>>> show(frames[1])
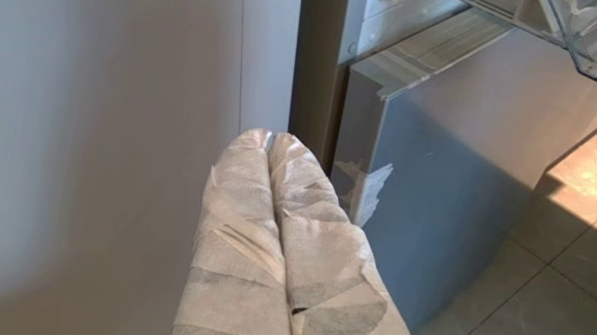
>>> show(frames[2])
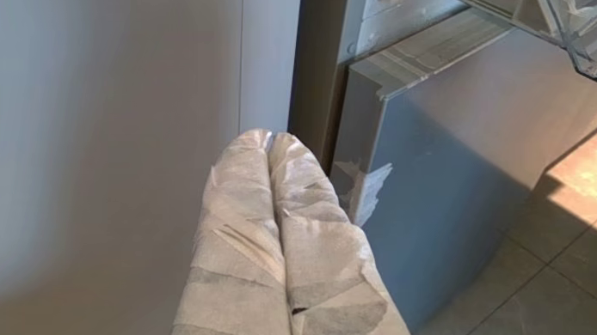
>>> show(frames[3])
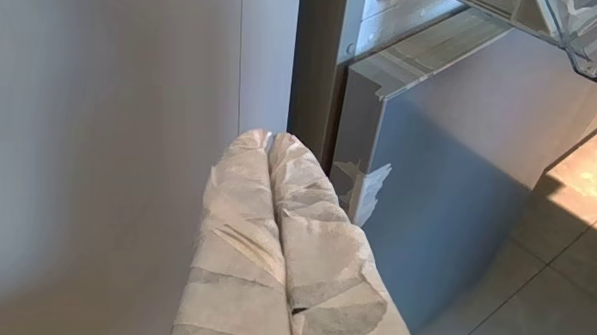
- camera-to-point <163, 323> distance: 62cm.
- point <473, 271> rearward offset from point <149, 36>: 83cm.
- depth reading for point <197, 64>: 44cm.
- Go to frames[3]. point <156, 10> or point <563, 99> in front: Point <156, 10>.
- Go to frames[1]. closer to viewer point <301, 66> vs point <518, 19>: Point <518, 19>.
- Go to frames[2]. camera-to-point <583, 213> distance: 150cm.
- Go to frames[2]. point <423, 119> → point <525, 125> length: 33cm.
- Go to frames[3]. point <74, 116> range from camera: 37cm.
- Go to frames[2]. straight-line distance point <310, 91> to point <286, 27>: 10cm.
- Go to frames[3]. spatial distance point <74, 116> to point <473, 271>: 102cm.
